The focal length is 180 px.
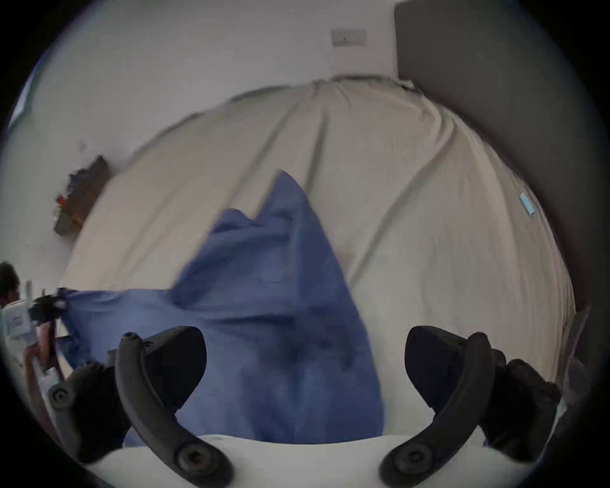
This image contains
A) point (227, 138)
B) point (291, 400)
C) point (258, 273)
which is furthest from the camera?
point (227, 138)

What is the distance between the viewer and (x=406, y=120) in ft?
1.080

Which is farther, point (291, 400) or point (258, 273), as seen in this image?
point (258, 273)

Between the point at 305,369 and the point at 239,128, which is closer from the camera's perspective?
the point at 305,369

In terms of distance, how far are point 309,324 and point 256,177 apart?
9.72 inches

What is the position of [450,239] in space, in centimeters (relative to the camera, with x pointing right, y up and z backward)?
(17.7, 0.7, -17.5)

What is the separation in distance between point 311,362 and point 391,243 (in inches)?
6.00

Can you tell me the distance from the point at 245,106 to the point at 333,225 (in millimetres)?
738

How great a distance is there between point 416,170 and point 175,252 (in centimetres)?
40.6

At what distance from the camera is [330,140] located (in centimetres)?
31.4

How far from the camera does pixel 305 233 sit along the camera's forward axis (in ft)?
0.662

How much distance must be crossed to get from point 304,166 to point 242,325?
250 mm

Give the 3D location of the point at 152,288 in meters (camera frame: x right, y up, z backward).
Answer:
(-0.241, -0.070, -0.214)

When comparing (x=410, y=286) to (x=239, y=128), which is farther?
(x=239, y=128)

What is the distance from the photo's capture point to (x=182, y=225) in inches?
10.59

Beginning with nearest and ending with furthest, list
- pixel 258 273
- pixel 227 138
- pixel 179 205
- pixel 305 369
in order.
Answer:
pixel 305 369
pixel 258 273
pixel 179 205
pixel 227 138

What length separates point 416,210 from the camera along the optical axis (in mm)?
203

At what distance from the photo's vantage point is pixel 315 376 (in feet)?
0.469

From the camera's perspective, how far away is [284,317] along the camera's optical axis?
0.555ft

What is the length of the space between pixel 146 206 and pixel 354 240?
495 mm

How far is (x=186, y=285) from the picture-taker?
0.198 meters

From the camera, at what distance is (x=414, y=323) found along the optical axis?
143 mm

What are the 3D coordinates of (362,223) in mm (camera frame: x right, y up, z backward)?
(69, 25, -206)
